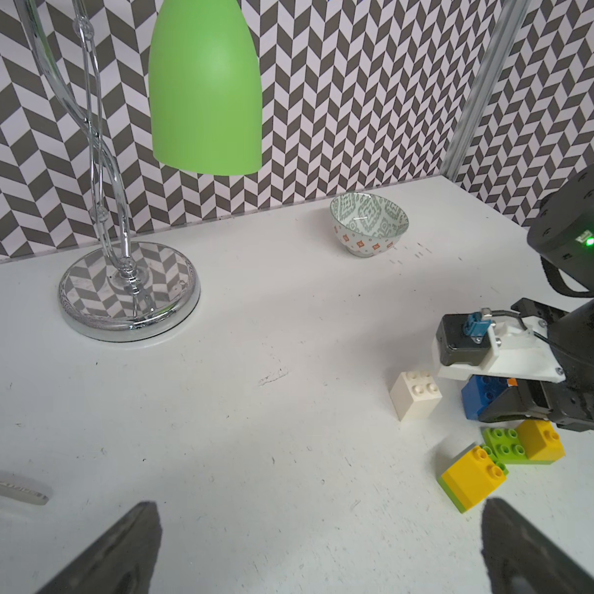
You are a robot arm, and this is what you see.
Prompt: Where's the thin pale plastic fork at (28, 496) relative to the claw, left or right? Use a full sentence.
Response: Aligning the TCP with the thin pale plastic fork at (28, 496) requires a shift to the left.

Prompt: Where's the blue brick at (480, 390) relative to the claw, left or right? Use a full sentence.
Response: Aligning the TCP with the blue brick at (480, 390) requires a shift to the right.

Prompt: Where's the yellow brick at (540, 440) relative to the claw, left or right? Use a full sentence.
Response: Aligning the TCP with the yellow brick at (540, 440) requires a shift to the right.

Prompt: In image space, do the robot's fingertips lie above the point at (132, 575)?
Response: Yes.

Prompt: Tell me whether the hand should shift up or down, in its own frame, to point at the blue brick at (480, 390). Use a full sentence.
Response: In the gripper's frame, the vertical direction toward the blue brick at (480, 390) is down.

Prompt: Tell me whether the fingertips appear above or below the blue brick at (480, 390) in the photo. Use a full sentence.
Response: In the photo, the fingertips are below the blue brick at (480, 390).

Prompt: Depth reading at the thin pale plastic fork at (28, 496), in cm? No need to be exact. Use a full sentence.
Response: The estimated depth of the thin pale plastic fork at (28, 496) from the camera is 24 centimeters.

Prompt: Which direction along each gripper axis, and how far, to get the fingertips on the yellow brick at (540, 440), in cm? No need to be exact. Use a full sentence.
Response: Measured from the fingertips in the gripper's frame, the yellow brick at (540, 440) lies 22 centimeters right, 14 centimeters down and 16 centimeters forward.

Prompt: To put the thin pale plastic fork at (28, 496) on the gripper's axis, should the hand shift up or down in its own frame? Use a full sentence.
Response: To aim directly at the thin pale plastic fork at (28, 496), the end effector must shift, in its own frame, down.

